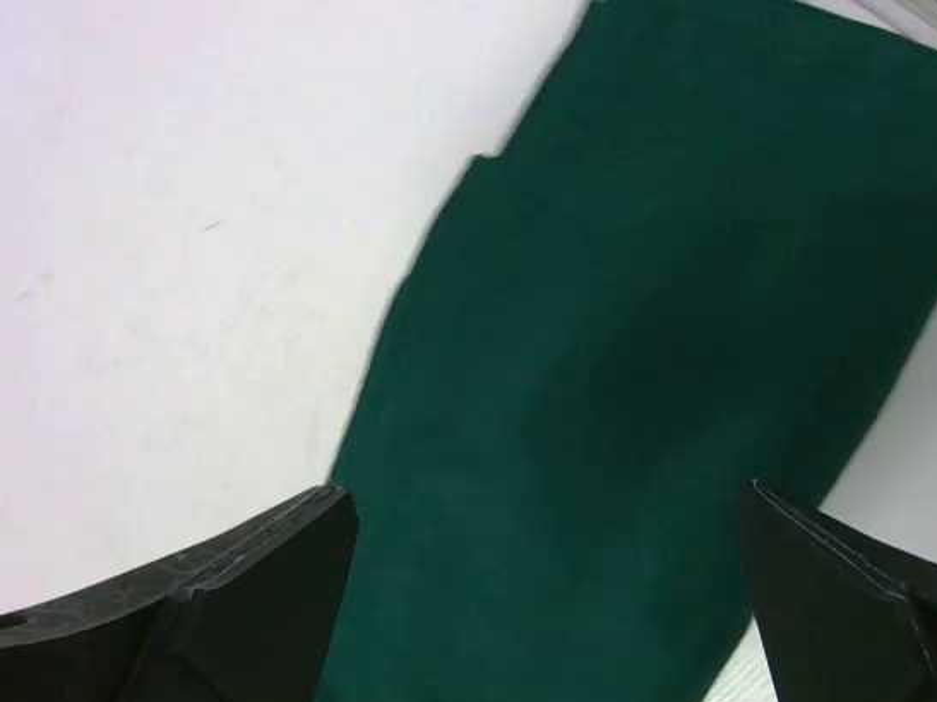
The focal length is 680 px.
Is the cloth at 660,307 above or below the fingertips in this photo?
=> above
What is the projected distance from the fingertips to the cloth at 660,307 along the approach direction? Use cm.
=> 7.9
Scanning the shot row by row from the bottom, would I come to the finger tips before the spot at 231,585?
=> no
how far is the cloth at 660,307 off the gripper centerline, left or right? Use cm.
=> right by 3.9
